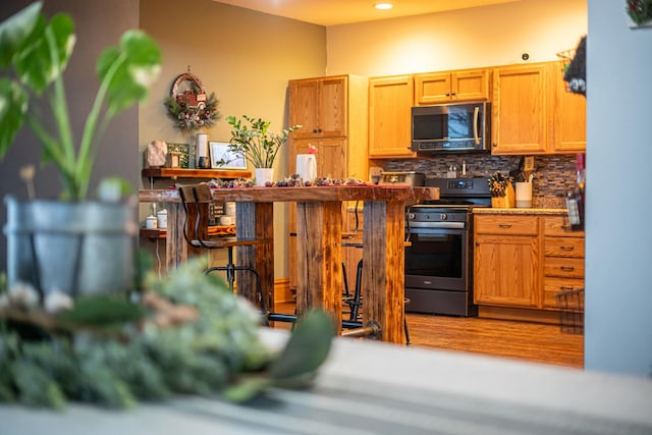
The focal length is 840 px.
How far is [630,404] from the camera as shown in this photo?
86cm

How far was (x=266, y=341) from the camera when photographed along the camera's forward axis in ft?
3.73

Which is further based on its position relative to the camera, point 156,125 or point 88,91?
point 156,125

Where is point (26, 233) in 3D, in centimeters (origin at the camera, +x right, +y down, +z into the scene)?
(-34, 2, 95)

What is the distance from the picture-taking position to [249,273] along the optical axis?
508cm

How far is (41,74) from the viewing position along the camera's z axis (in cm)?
101

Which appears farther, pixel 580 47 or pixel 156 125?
pixel 156 125

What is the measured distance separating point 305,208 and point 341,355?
3.27 metres

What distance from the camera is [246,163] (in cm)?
758

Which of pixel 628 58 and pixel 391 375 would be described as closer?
pixel 391 375

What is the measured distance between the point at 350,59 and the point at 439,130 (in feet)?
4.90

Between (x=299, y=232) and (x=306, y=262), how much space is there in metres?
0.16

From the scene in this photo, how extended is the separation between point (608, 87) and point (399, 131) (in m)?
4.86

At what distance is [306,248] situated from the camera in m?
4.33

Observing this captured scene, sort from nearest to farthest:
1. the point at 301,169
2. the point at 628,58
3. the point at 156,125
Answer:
the point at 628,58, the point at 301,169, the point at 156,125

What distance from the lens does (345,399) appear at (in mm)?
881

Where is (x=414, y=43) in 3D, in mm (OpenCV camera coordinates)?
(826, -1634, 7832)

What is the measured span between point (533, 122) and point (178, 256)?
3408 mm

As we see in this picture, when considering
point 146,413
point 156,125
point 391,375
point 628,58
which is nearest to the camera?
point 146,413

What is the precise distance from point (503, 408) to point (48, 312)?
494mm

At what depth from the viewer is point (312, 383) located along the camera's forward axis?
36.9 inches

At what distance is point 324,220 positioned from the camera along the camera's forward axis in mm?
4301

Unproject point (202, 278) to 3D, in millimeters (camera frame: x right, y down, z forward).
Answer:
(-150, 74, 1014)
